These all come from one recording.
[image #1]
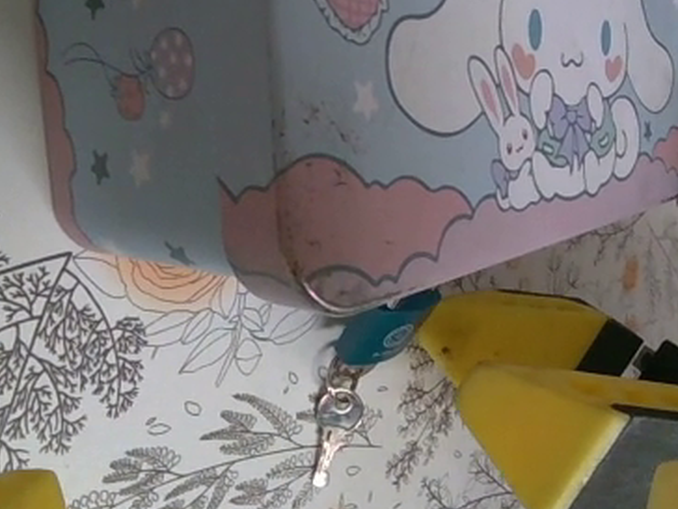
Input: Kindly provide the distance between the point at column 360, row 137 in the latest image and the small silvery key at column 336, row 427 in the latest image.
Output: around 135 millimeters
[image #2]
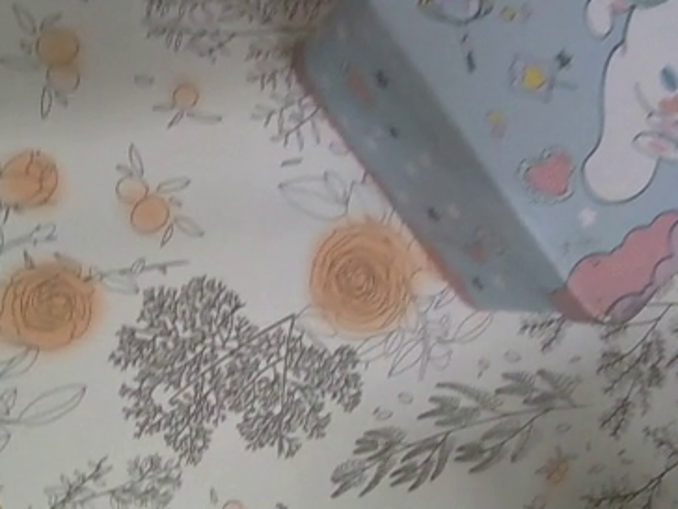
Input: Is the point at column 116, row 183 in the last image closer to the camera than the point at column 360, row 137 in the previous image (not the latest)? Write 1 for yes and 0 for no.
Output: 0
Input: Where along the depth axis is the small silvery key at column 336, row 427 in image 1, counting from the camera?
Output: around 225 millimeters
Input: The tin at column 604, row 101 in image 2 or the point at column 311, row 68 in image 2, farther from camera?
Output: the point at column 311, row 68 in image 2
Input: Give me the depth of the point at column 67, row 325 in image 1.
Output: around 158 millimeters
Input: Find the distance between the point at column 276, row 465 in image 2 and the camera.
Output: around 249 millimeters
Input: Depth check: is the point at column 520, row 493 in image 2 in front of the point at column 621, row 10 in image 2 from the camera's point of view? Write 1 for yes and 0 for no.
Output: 0
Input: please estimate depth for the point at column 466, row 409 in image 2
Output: around 274 millimeters
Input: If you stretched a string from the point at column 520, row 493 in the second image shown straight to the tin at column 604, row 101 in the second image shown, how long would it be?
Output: around 153 millimeters
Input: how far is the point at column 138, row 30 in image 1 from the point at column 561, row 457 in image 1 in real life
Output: around 130 millimeters
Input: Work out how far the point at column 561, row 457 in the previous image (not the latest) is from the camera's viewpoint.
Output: around 170 millimeters
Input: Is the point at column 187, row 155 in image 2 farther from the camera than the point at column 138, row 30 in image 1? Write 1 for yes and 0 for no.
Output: 1
